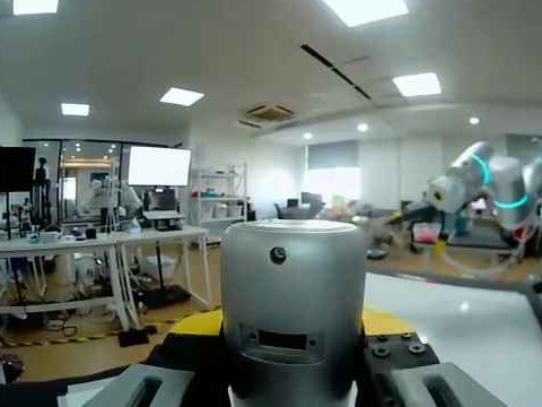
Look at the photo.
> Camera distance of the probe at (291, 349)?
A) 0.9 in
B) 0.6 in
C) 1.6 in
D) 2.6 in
D
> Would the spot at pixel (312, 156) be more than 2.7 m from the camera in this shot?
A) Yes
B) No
A
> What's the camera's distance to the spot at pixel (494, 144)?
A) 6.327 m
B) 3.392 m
B
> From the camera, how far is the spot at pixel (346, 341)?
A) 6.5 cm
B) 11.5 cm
A
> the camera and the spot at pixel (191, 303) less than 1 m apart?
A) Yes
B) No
B
